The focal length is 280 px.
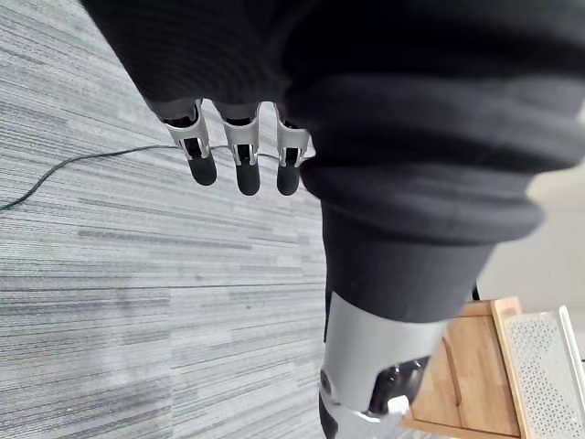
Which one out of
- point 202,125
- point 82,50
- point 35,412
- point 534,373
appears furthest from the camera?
point 534,373

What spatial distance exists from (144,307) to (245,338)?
26.3 centimetres

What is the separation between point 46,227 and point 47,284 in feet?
0.336

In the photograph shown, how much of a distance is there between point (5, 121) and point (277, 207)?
2.046 ft

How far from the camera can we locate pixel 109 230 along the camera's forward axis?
55.6cm

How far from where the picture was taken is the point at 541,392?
80.6 centimetres

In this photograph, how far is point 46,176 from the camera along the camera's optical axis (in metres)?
0.510

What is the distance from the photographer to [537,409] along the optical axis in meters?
0.807

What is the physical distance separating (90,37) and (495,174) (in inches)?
34.22

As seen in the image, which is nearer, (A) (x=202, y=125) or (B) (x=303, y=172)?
(B) (x=303, y=172)

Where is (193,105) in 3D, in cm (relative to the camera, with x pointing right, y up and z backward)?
(-4.4, 5.1, -11.5)

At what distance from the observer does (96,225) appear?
1.784 ft

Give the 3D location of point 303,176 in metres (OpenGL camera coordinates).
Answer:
(0.001, 0.013, -0.070)

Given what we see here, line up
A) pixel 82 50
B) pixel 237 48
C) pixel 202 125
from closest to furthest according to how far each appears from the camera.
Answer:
pixel 237 48
pixel 202 125
pixel 82 50

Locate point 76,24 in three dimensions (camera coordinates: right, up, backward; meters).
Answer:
(-0.491, 0.451, -0.603)

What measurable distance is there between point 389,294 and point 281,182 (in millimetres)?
136

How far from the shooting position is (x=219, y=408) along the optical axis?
2.067 ft

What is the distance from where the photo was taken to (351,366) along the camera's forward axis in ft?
0.278

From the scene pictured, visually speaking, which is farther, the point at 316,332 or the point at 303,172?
the point at 316,332

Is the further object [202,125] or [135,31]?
[202,125]

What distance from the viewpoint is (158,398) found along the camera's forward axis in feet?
1.793

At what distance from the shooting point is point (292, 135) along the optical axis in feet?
0.466

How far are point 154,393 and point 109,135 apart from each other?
0.542 m
